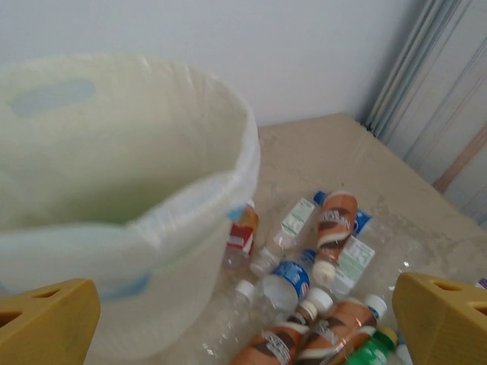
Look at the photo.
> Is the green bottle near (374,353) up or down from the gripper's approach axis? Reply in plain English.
In the gripper frame, the vertical direction toward the green bottle near (374,353) is down.
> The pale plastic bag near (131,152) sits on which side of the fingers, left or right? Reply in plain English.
The pale plastic bag near (131,152) is positioned to the gripper's left.
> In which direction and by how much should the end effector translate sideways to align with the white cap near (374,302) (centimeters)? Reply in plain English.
Centering the tool tip on the white cap near (374,302) calls for a sideways translation of 19.5 cm right.
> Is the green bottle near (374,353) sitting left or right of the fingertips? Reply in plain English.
For alignment with the green bottle near (374,353), the direction of travel is right.
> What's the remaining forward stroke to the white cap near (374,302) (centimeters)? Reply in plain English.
The forward offset of the white cap near (374,302) from the gripper's fingertips along the gripper's pointing direction is 24.2 cm.
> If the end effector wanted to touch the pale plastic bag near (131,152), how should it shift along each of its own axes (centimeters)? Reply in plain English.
In the end effector's frame, the offset from the fingertips to the pale plastic bag near (131,152) is 15.6 cm left, 7.5 cm down and 32.0 cm forward.
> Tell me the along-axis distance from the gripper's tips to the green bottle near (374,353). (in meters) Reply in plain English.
Moving straight along its axis, the tool tip reaches the level of the green bottle near (374,353) after 0.164 m.
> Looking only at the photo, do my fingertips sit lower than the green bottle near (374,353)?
Nope.
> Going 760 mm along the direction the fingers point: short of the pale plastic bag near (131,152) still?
Nope.
